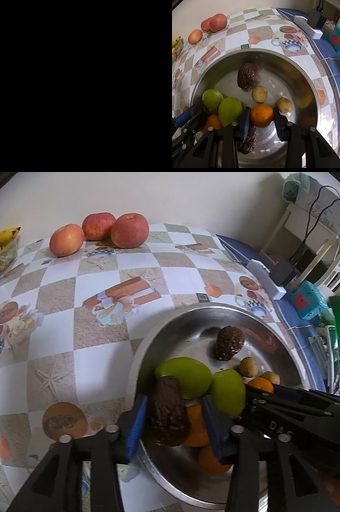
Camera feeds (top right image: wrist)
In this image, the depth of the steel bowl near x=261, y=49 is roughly 13.2 cm.
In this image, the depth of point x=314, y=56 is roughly 14.5 cm.
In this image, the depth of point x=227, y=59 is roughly 14.1 cm.
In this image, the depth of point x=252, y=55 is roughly 13.8 cm.
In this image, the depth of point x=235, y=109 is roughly 10.5 cm.
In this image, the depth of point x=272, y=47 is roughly 16.6 cm.
